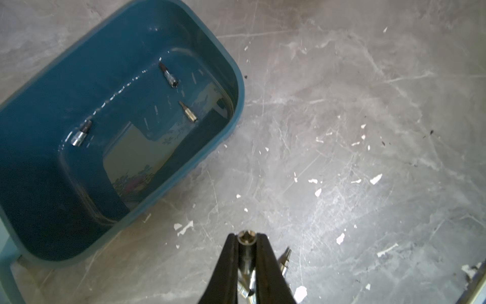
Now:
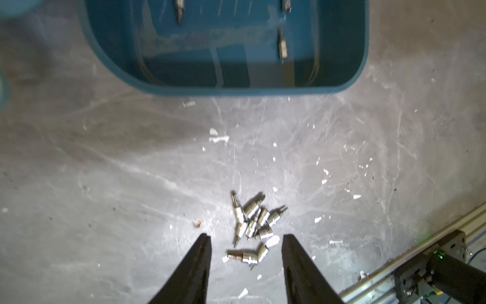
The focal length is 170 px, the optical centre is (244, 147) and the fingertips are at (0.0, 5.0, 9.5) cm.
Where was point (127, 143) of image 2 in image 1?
[121, 282]
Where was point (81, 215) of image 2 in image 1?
out of view
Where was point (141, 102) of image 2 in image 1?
[115, 243]
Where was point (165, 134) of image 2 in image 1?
[143, 255]
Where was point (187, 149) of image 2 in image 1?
[165, 256]
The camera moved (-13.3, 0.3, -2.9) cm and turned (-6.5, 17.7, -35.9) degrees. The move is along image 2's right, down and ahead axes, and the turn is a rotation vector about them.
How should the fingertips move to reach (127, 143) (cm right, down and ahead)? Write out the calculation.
In image 1: (121, 282)
Lens distortion: small
Without the rotation = (121, 282) rotated by (6.5, -17.7, 35.9) degrees = (-54, 156)
Parallax in x = -54 − 127 = -181 px
Pixels from centre = -54 − 244 = -298 px
Depth = (focal length × move right − pixels from centre × move ahead) / parallax = (170 × (-13.3) − (-298) × (-2.9)) / (-181) = (-2261 − 864.2) / (-181) = -3125.2 / (-181) = 17.3 cm
Right of the camera = (x − centre x) × depth / focal length = (127 − 244) × 17.3 / 170 = -11.9 cm
Down from the camera = (y − centre y) × depth / focal length = (143 − 147) × 17.3 / 170 = -0.4 cm
From the fingertips = (right, down, depth) − fingertips = (-11.9, -0.4, 17.3) − (0.0, 5.0, 9.5) = (-11.9, -5.4, 7.8) cm
Is that point where the fingertips would close? no
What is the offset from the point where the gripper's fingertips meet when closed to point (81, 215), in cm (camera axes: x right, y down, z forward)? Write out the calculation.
In image 1: out of view, so can't triangulate
Estimated depth ≈ 16.9 cm
Right of the camera ≈ -16.3 cm
Down from the camera ≈ 6.4 cm
From the fingertips = (right, down, depth) − fingertips = (-16.3, 6.4, 16.9) − (0.0, 5.0, 9.5) = (-16.3, 1.4, 7.4) cm
Is that point where the fingertips would close? no
